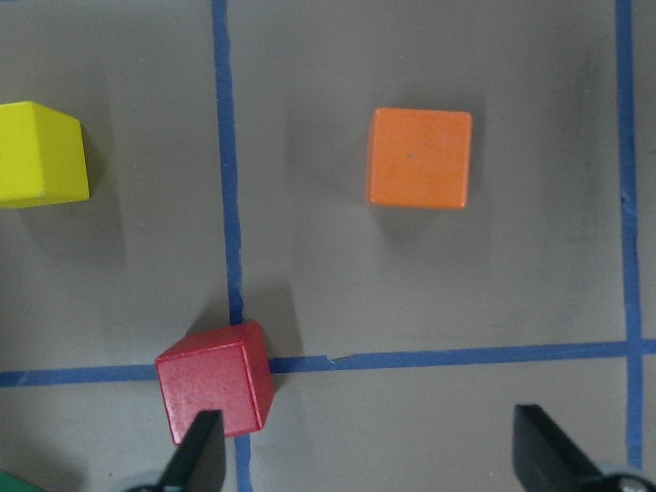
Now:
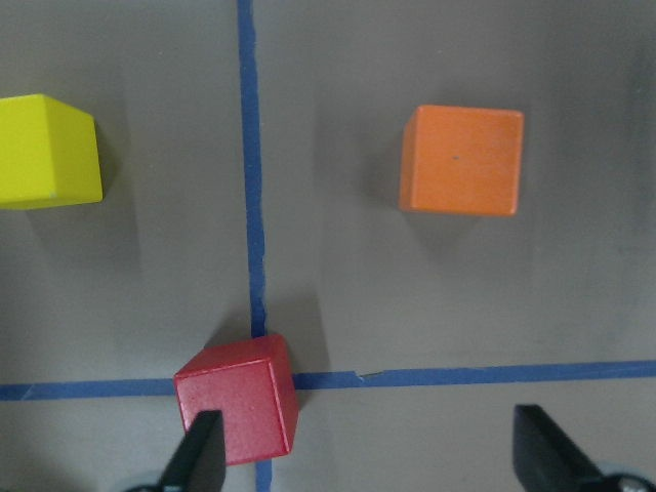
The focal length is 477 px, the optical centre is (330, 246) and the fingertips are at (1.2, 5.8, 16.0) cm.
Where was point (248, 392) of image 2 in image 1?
[223, 373]
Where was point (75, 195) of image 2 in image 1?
[63, 194]
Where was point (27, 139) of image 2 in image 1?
[17, 143]
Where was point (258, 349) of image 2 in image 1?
[234, 334]
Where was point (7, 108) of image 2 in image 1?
out of view
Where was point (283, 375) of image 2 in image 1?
[257, 358]
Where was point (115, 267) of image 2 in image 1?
[101, 260]
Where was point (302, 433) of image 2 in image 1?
[277, 413]
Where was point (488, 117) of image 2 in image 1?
[439, 118]
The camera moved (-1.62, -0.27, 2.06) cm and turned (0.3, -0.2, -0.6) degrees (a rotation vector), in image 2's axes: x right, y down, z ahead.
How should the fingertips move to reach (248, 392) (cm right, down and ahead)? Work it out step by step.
Same point in image 1: (223, 373)
Lens distortion: small
Corrected for the turn = (223, 373) rotated by (-0.3, 0.2, 0.6) degrees = (223, 374)
Shift in x = 223 - 248 = -25 px
Pixels from centre = 223 - 330 = -107 px
Depth = (focal length · move right - pixels from centre · move ahead) / shift = (477 · (-1.62) - (-107) · 2.06) / (-25) = (-772.74 - (-220.42)) / (-25) = -552.32 / (-25) = 22.1 cm
Right of the camera = (x - centre x) · depth / focal length = (248 - 330) · 22.1 / 477 = -3.8 cm
Down from the camera = (y - centre y) · depth / focal length = (392 - 246) · 22.1 / 477 = 6.8 cm
Offset = (right, down, depth) - fingertips = (-3.8, 6.8, 22.1) - (1.2, 5.8, 16.0) = (-5.0, 1.0, 6.1) cm
Between the fingers? no
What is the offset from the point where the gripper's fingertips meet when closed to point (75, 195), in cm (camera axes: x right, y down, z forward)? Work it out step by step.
Same point in image 1: (63, 194)
Lens distortion: small
Corrected for the turn = (63, 194) rotated by (-0.3, 0.2, 0.6) degrees = (66, 194)
Shift in x = 66 - 75 = -9 px, too small to triangulate
Depth ≈ 24.1 cm
Right of the camera = (x - centre x) · depth / focal length = (75 - 330) · 24.1 / 477 = -12.9 cm
Down from the camera = (y - centre y) · depth / focal length = (195 - 246) · 24.1 / 477 = -2.6 cm
Offset = (right, down, depth) - fingertips = (-12.9, -2.6, 24.1) - (1.2, 5.8, 16.0) = (-14.1, -8.4, 8.1) cm
Between the fingers? no
